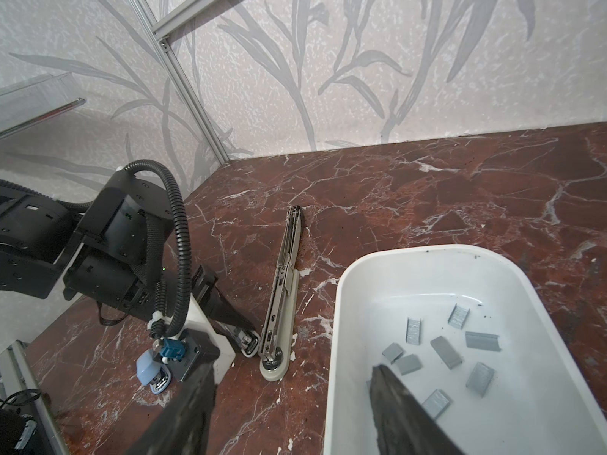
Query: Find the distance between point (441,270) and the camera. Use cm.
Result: 28.7
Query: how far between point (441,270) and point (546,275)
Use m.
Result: 0.109
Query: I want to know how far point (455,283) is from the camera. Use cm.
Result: 29.0
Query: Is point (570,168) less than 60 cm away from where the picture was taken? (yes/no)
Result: yes
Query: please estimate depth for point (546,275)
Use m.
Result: 0.289
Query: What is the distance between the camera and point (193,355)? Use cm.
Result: 20.3
